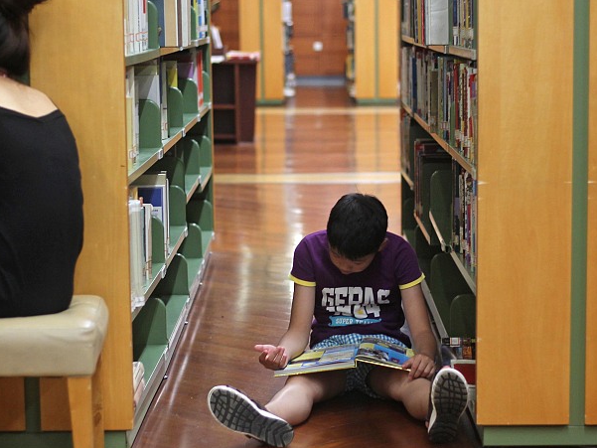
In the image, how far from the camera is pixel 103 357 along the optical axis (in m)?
3.18

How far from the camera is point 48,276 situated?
9.28 feet

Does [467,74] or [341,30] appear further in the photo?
[341,30]

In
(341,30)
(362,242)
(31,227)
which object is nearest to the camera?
(31,227)

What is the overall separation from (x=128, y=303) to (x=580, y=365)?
1.31 metres

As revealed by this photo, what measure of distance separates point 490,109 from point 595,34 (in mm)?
349

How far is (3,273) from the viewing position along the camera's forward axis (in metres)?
2.78

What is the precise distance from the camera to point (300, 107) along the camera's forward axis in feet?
48.9

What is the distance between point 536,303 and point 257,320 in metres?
1.91

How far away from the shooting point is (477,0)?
305cm

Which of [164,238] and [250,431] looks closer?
[250,431]

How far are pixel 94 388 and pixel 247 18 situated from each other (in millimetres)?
12565

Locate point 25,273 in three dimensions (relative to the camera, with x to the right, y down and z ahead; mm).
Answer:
(-703, 128, 2795)

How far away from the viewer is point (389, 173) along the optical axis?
29.0ft

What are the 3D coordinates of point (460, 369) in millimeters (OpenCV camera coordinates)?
(517, 464, 3521)

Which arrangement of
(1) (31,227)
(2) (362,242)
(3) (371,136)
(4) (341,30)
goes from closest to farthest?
(1) (31,227)
(2) (362,242)
(3) (371,136)
(4) (341,30)

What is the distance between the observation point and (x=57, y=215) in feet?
9.28

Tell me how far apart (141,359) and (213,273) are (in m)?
1.87

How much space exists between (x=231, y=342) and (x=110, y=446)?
1302 millimetres

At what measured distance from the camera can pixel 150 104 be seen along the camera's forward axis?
12.6ft

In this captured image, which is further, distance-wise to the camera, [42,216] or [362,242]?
[362,242]

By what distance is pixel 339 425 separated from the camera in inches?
136

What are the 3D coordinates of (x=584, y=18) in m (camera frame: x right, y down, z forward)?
(0.78, -0.56, 3.02)
